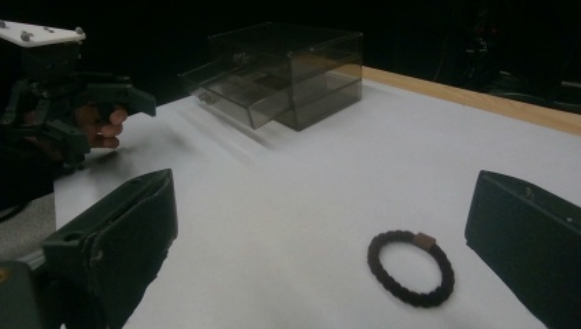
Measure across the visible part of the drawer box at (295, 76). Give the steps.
Real size ≈ 29.8 cm
Edges: (182, 73), (362, 79)
Size in pixels = √((362 - 182)² + (79 - 73)²) = 180 px
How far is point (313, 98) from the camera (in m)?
0.408
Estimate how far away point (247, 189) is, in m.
0.326
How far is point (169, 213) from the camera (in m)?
0.082
